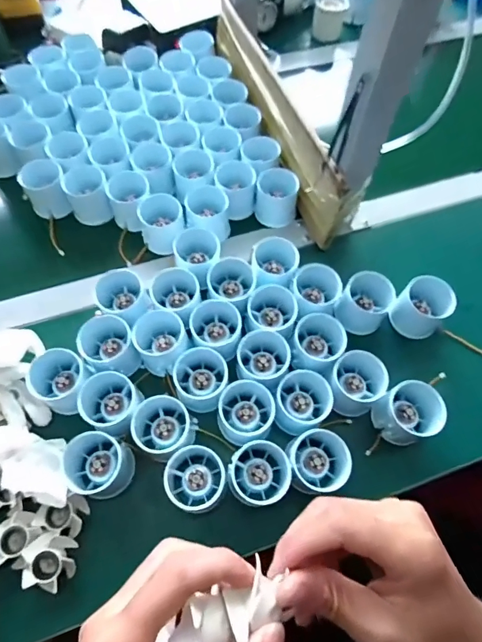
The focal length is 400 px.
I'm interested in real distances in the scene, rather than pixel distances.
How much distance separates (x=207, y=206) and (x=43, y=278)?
76.6 centimetres

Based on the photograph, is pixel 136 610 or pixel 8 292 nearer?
pixel 136 610

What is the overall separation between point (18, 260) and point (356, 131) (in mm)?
942

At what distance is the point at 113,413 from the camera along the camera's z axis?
1.282 feet

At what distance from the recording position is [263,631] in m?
0.20

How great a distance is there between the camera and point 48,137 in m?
0.53

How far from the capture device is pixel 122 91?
0.58m

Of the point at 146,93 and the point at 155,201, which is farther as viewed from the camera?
the point at 146,93

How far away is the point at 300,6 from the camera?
756mm

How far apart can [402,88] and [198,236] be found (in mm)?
727

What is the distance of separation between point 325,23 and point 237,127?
33.9 cm

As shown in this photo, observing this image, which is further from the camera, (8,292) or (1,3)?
(8,292)

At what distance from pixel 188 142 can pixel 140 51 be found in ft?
0.61

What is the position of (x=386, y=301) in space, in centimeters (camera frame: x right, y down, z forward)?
(16.2, -2.2, 44.6)

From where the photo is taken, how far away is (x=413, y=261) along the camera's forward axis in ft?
1.79

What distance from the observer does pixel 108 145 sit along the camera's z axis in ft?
1.77

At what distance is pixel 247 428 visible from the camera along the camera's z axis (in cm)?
39.3

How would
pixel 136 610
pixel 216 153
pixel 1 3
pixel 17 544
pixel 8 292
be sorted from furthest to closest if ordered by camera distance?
pixel 8 292 > pixel 1 3 > pixel 216 153 > pixel 17 544 > pixel 136 610

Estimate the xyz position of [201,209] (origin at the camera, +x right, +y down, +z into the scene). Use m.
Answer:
(-0.050, -0.139, 0.499)

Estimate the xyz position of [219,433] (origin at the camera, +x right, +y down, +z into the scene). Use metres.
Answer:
(-0.022, 0.115, 0.407)

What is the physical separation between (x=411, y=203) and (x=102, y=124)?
44.0 cm

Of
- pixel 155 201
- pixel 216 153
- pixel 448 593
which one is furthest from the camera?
pixel 216 153

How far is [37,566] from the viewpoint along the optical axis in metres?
0.34
